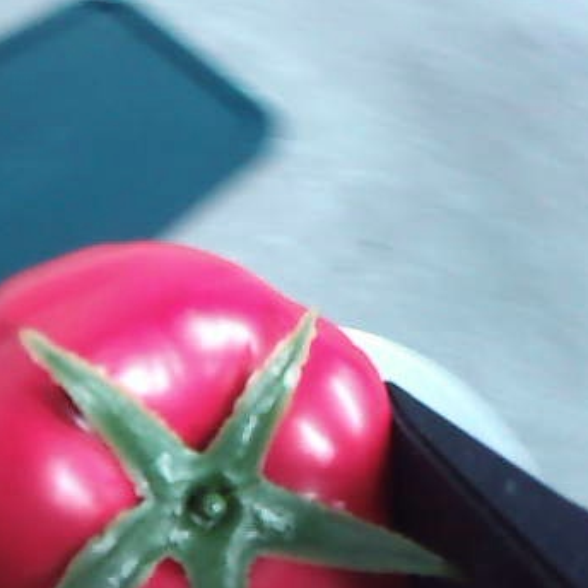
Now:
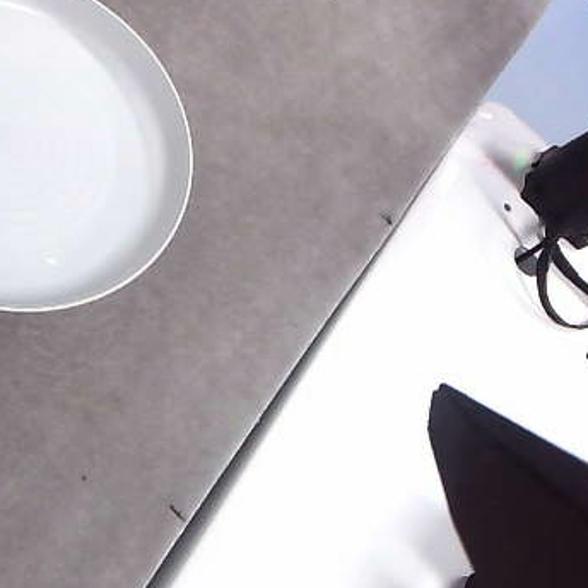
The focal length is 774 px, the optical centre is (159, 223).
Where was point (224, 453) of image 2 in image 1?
out of view
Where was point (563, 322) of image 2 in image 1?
out of view
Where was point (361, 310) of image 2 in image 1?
out of view
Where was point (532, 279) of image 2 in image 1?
out of view
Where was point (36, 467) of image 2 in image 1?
out of view
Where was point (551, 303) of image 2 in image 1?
out of view
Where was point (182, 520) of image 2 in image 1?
out of view
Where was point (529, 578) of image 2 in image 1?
on the gripper
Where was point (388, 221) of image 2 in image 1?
out of view
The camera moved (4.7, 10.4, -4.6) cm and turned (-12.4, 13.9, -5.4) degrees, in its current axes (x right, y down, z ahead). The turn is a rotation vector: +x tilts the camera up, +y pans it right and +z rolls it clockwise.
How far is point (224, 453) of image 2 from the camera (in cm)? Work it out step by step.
Match in image 1: out of view, so can't triangulate
Depth by eye: about 37.2 cm
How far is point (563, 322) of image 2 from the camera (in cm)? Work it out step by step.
Match in image 1: out of view, so can't triangulate
Depth by eye: about 49.6 cm
